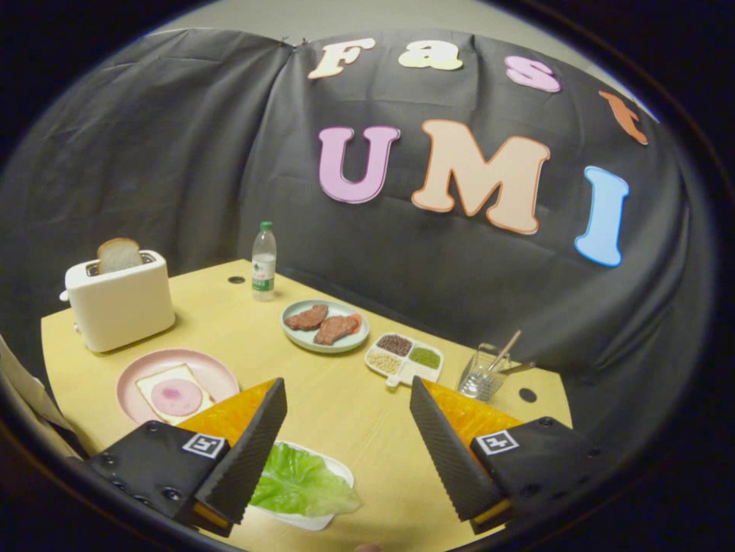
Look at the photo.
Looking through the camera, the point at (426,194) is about 632 millimeters away.
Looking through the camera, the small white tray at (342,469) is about 231 millimeters away.
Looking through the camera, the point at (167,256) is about 711 millimeters away.
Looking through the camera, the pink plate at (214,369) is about 338 millimeters away.
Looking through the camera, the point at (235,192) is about 873 millimeters away.
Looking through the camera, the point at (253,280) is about 621 millimeters away.
